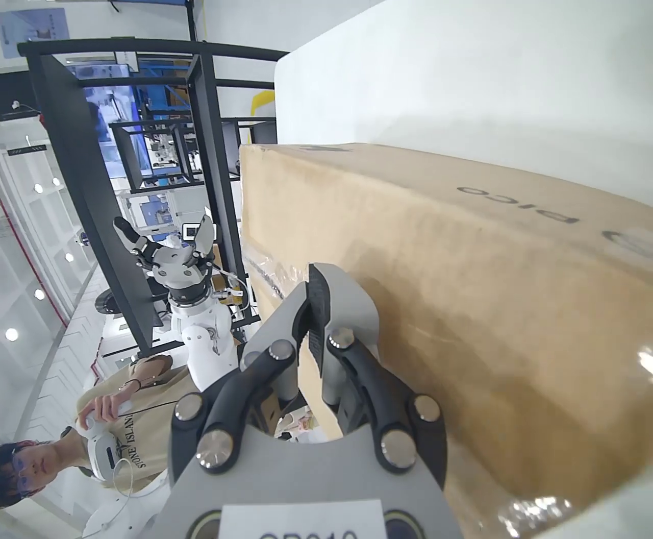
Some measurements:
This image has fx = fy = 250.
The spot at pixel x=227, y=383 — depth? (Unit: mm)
70 millimetres
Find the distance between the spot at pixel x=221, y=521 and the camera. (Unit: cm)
4.3 centimetres
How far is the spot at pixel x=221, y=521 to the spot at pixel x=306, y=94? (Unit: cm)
53.8 centimetres
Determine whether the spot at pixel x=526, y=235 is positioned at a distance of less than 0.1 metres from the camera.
yes
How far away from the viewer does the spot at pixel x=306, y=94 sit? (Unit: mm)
446 millimetres
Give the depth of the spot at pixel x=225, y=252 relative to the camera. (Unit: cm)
94.6 centimetres
